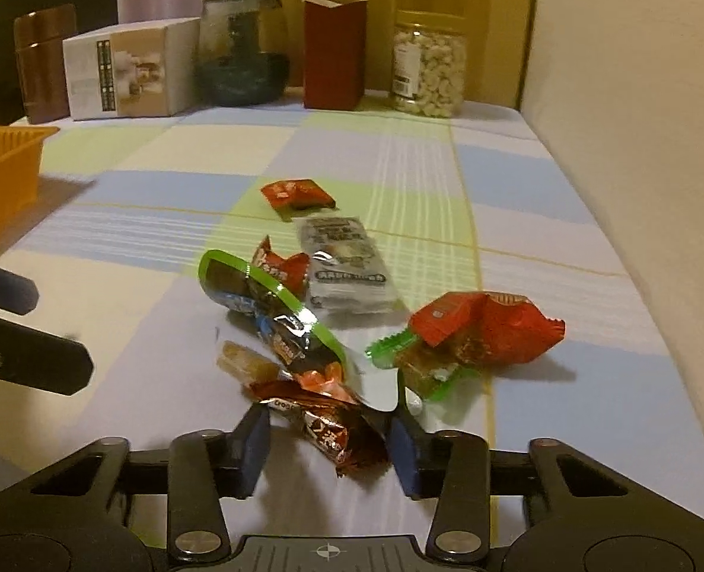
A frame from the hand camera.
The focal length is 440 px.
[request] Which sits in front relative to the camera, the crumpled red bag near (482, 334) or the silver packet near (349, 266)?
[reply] crumpled red bag
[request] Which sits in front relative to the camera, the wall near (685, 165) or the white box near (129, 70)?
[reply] wall
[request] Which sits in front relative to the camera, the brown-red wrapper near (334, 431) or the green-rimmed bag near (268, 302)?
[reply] brown-red wrapper
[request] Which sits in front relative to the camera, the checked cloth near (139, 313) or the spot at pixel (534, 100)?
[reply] checked cloth near (139, 313)
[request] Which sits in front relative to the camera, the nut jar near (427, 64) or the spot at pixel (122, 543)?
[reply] spot at pixel (122, 543)
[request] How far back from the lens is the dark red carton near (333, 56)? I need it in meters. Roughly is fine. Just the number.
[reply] 0.50
